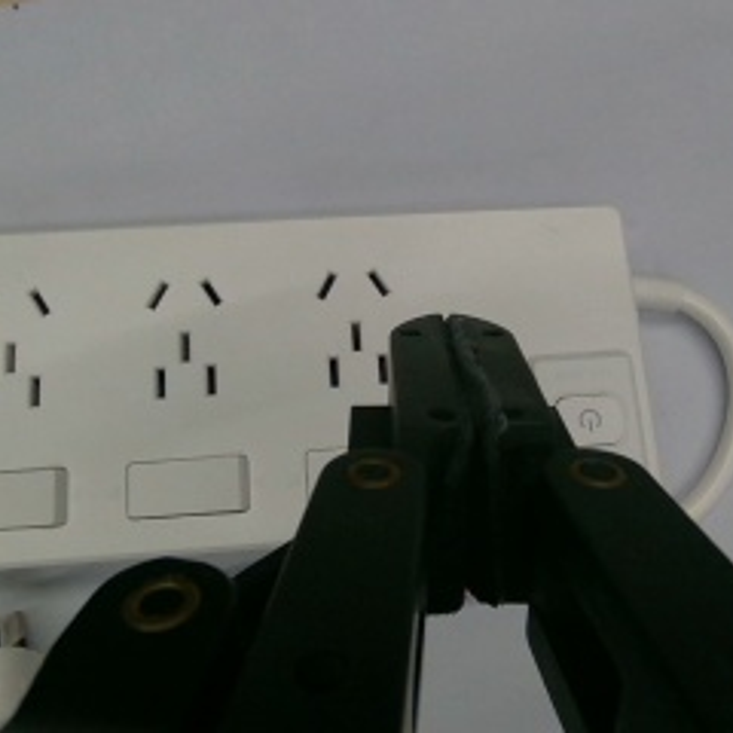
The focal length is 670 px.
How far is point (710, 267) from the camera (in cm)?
20.9
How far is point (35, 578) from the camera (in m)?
0.179
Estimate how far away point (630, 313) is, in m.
0.179
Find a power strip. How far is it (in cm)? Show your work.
Pixel: (87, 389)
Edges: (210, 227), (228, 547)
Apparent span = √((228 - 210)² + (547 - 227)²) = 321 px
True span ≈ 8.3 cm
Depth = focal length · true span / apparent span = 670 · 8.3 / 321 = 17.3 cm
